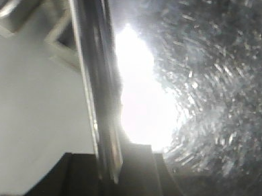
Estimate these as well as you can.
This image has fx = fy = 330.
Prompt: What depth does the camera see point (81, 19) at in cm?
Response: ~11.5 centimetres

Prompt: does point (51, 172) sit further than 6 centimetres away from the lens
(Y/N)
Response: Y

Prompt: Quick one: depth of the silver tray @ (236, 127) in cm?
Response: ~30.1 centimetres

Prompt: Next: depth of point (66, 146) minus depth of point (145, 115). (Unit: cm)
Response: ~75.1 centimetres

Prompt: Compute the depth of point (100, 95) in camera coordinates. (Unit: cm)
Response: ~11.6 centimetres

Prompt: Please report the distance between the lens and point (259, 155). (Unit: cm)
Response: ~30.1 centimetres

Prompt: I'd like the distance from the camera to point (212, 146). (Unit: cm)
Response: ~29.8 centimetres

